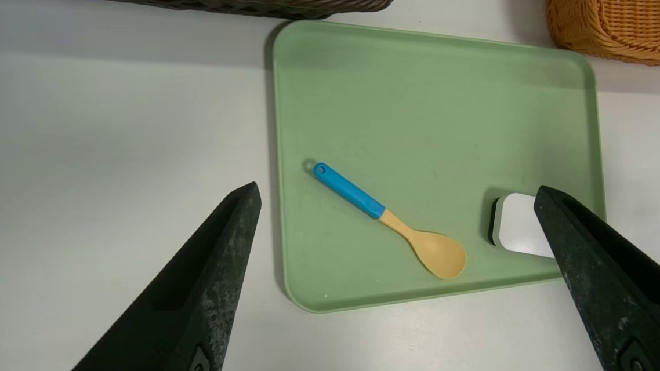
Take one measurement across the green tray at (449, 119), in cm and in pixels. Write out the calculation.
Real span ≈ 27.3 cm
Edge pixels: (434, 34), (446, 294)
Apparent span = √((446 - 434)² + (294 - 34)²) = 260 px
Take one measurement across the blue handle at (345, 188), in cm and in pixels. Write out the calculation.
Real span ≈ 7.6 cm
Edge pixels: (314, 166), (382, 214)
Apparent span = √((382 - 314)² + (214 - 166)²) = 83 px
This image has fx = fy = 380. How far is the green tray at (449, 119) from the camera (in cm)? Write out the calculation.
Distance from the camera = focal length · real span / apparent span = 380 · 27.3 / 260 = 39.9 cm
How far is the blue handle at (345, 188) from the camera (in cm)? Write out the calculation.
Distance from the camera = focal length · real span / apparent span = 380 · 7.6 / 83 = 34.8 cm
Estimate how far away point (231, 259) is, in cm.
9.6
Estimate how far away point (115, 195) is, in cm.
29.9
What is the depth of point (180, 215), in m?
0.313
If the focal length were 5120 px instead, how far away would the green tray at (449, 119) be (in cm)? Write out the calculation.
Distance from the camera = focal length · real span / apparent span = 5120 · 27.3 / 260 = 537.6 cm
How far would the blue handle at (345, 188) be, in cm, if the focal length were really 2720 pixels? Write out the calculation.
Distance from the camera = focal length · real span / apparent span = 2720 · 7.6 / 83 = 249.1 cm
